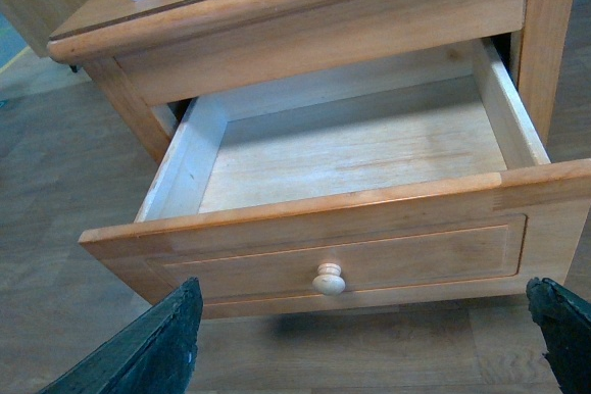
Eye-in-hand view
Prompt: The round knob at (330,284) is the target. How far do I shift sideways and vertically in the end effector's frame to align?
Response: 0.007 metres left and 0.139 metres down

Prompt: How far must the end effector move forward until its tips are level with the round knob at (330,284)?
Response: about 0.154 metres

